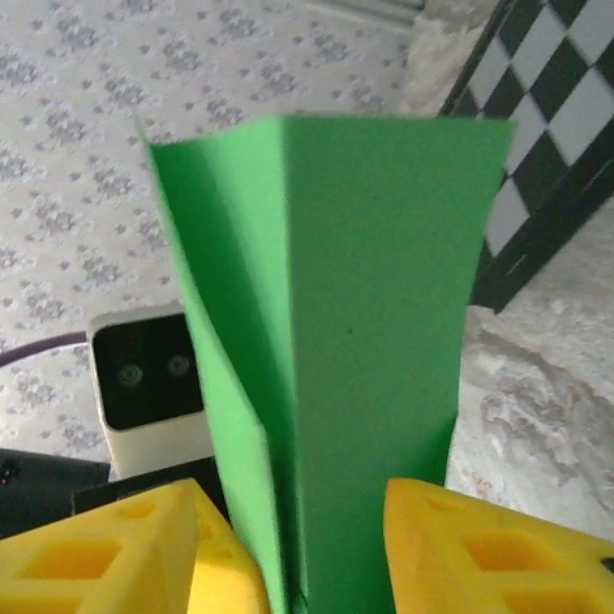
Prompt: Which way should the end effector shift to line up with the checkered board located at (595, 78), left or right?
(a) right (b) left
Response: a

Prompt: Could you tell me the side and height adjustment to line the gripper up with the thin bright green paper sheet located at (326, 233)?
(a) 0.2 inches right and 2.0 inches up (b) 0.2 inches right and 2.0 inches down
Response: a

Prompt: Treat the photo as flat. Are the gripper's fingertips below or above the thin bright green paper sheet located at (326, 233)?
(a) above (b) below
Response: b

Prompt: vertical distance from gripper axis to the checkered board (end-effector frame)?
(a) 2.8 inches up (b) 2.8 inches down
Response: a

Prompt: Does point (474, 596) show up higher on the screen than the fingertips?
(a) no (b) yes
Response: a

